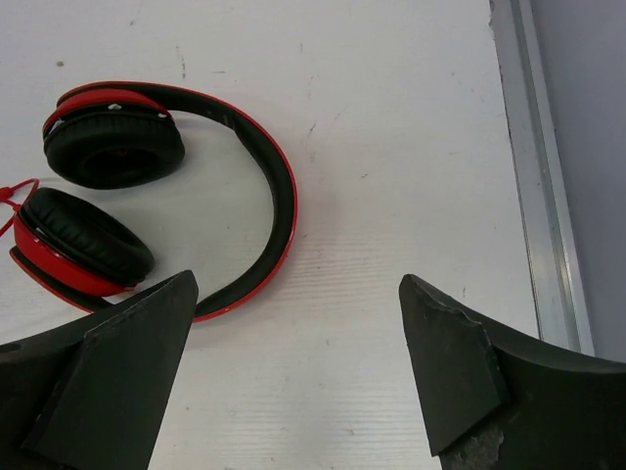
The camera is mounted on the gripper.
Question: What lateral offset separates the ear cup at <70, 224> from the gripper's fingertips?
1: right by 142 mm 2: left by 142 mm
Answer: 2

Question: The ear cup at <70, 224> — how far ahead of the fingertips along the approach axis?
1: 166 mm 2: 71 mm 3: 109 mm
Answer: 2

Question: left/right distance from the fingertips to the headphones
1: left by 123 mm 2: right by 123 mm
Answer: 1

